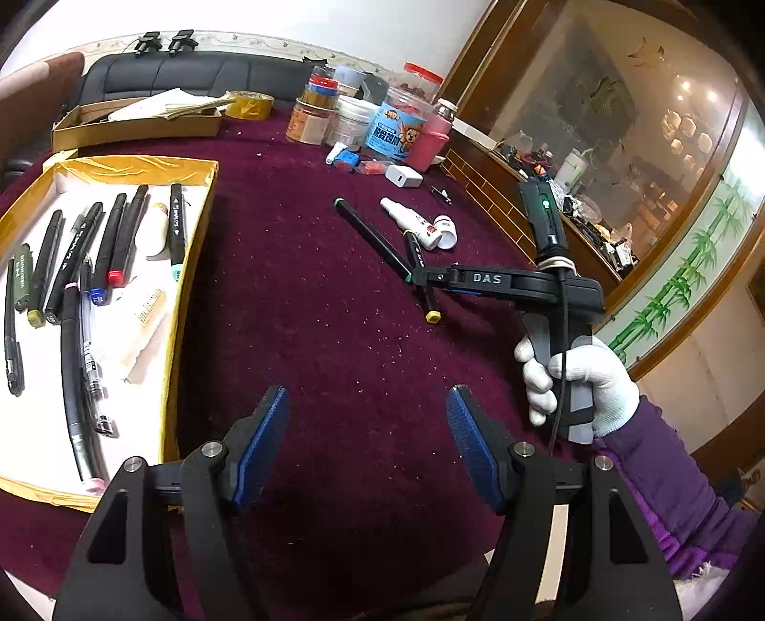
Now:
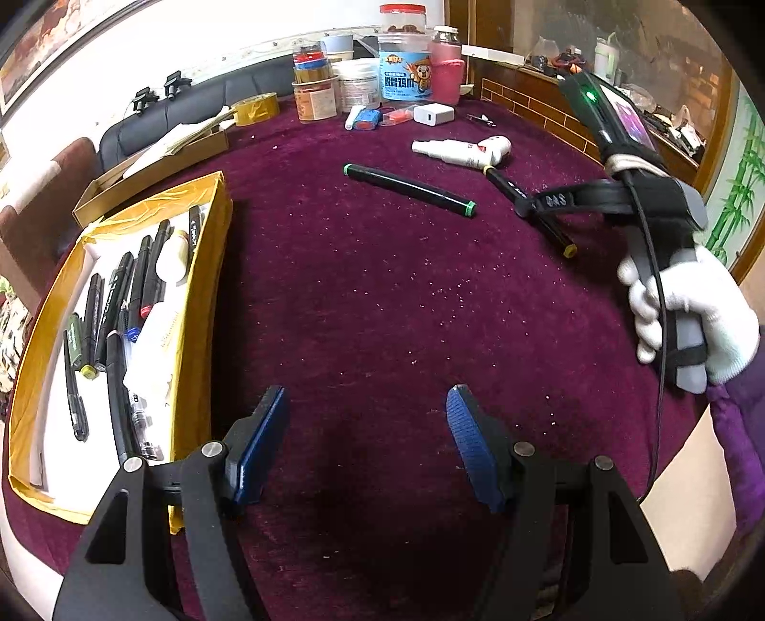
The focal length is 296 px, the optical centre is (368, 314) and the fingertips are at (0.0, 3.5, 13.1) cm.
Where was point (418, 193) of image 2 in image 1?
[380, 248]
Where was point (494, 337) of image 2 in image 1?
[422, 385]
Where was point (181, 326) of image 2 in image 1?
[175, 308]
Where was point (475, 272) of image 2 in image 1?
[413, 330]
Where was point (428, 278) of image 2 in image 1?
[377, 325]
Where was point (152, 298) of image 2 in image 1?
[122, 263]
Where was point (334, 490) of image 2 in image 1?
[295, 493]
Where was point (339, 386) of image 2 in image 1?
[299, 400]
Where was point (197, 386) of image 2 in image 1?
[175, 372]
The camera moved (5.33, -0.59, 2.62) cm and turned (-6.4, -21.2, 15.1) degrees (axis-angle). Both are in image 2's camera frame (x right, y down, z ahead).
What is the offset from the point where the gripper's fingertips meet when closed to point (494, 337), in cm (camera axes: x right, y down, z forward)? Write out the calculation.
Match in image 1: (422, 385)
Lens distortion: too large to triangulate
Estimated depth ≈ 17.4 cm
Right of the camera ≈ 7.9 cm
Down from the camera ≈ 1.5 cm
Offset = (right, down, depth) - fingertips = (7.9, 1.5, 17.4) - (0.0, 3.5, 13.1) = (7.9, -2.0, 4.3) cm
Between the fingers? no
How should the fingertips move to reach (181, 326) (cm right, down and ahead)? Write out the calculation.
Match in image 1: (175, 308)
Lens distortion: noticeable, but triangulation still works here
With the camera's turn undone = (175, 308) rotated by (6.4, 21.2, -15.1) degrees = (305, 308)
Shift in x = 305 - 181 = 124 px
Pixels from centre = 305 - 368 = -63 px
Depth = (focal length · move right - pixels from centre · move ahead) / shift = (296 · 5.33 - (-63) · 2.62) / 124 = (1577.68 - (-165.06)) / 124 = 1742.74 / 124 = 14.1 cm
Right of the camera ≈ -10.4 cm
Down from the camera ≈ 0.6 cm
Offset = (right, down, depth) - fingertips = (-10.4, 0.6, 14.1) - (0.0, 3.5, 13.1) = (-10.4, -2.9, 1.0) cm
Between the fingers? no
